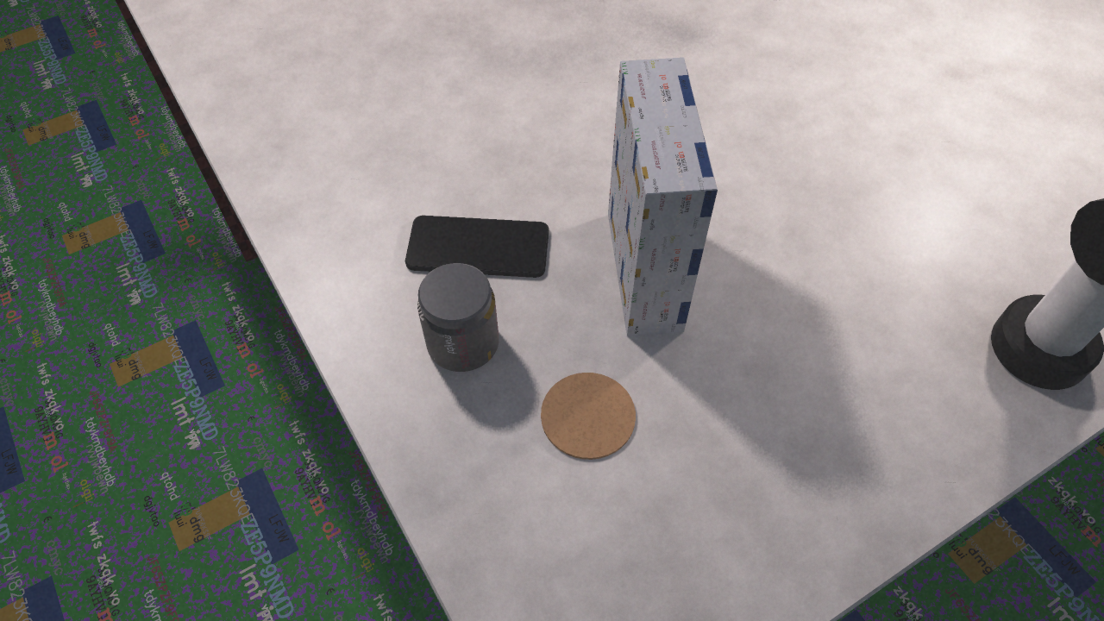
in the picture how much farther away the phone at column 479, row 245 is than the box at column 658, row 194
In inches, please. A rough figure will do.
10
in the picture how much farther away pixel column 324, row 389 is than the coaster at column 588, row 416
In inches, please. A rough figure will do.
34
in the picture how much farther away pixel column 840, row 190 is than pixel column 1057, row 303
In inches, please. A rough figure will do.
8
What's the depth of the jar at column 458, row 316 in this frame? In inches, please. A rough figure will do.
32
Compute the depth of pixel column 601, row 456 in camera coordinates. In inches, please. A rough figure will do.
32
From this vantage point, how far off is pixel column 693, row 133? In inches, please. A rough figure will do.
30
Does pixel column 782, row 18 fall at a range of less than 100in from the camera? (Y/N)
Y
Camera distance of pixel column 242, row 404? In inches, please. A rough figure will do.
67
